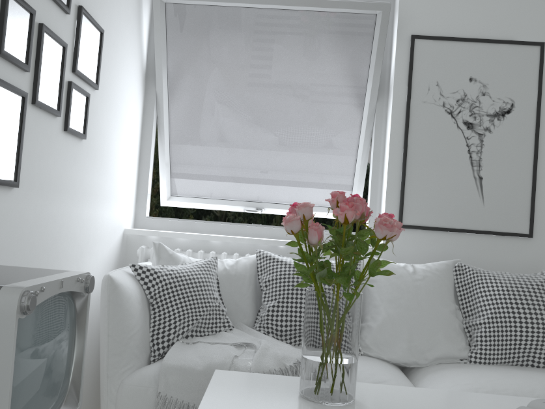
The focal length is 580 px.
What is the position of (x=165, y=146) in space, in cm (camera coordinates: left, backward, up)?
(66, -357, 36)

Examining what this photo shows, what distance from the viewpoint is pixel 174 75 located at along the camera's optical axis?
3.38m

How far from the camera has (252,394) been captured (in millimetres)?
1637

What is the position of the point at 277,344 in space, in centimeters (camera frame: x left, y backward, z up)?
(-2, -242, -59)

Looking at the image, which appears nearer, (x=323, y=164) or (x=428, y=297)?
(x=428, y=297)

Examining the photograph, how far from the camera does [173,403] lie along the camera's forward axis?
2086mm

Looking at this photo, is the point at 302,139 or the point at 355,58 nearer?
the point at 355,58

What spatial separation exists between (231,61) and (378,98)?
0.88 meters

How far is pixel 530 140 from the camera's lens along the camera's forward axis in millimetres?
3210

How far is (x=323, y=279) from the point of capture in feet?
5.26

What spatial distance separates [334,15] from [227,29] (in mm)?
597

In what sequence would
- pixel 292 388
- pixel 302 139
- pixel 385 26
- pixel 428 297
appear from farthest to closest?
pixel 302 139
pixel 385 26
pixel 428 297
pixel 292 388

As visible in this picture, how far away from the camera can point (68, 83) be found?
7.21 feet

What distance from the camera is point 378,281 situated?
9.04 feet

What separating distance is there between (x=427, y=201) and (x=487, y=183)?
0.34 m

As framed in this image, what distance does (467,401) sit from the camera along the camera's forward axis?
1762 millimetres

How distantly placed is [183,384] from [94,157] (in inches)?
43.1

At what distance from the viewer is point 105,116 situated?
269 cm

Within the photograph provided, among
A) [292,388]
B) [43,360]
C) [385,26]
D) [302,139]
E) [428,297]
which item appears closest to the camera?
[43,360]

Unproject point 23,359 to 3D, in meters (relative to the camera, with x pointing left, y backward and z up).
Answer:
(0.48, -1.10, -0.30)

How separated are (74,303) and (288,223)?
1.92 feet

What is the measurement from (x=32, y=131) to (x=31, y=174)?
0.15 metres

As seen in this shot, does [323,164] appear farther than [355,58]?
Yes
